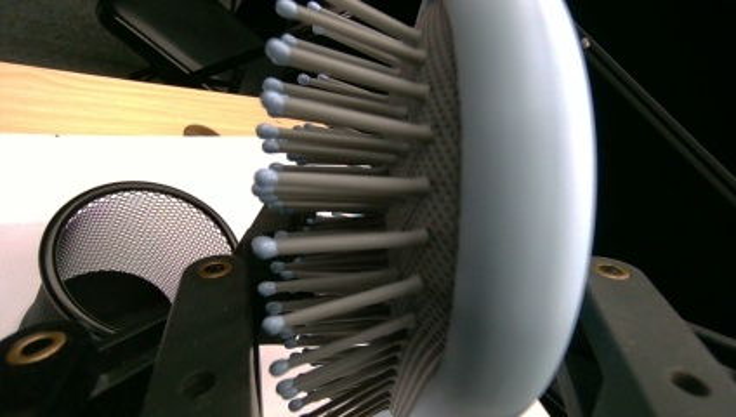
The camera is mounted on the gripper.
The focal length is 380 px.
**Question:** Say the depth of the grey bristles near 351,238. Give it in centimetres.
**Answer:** Approx. 7 cm

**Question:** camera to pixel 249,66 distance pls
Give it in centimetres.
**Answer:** Approx. 96 cm

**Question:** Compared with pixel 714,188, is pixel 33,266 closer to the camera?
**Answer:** Yes

